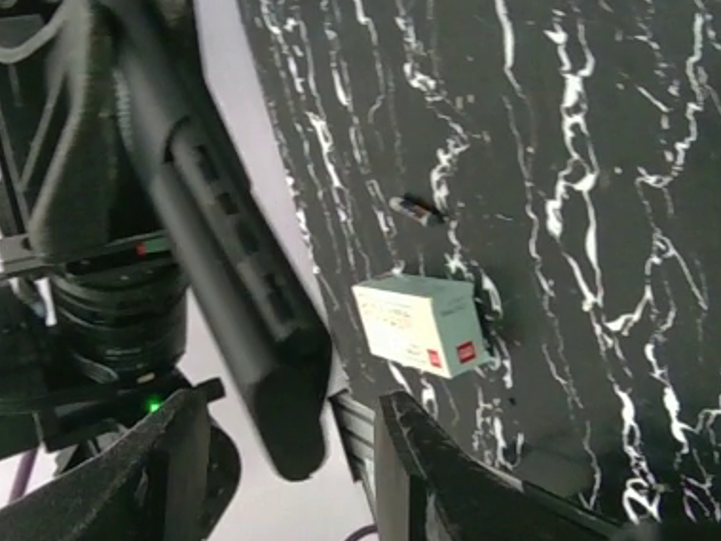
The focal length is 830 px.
What depth does the camera see the point at (549, 179) at? I need it in inches. Format: JSON

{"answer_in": 17.2}

What's the camera depth reading for the point at (270, 323)? I need it in inches. Format: JSON

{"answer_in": 5.8}

does the camera sit more than 10 inches from the point at (350, 171)
Format: JSON

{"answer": true}

Could you estimate how far the point at (156, 105) is from the camera? I need it in inches. Format: JSON

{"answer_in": 7.3}

what is distance of the point at (604, 175) to the camera
I need it in inches. Format: JSON

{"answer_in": 15.8}

From the camera's point of view, is the point at (687, 160) more than 30 inches away? Format: JSON

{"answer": false}

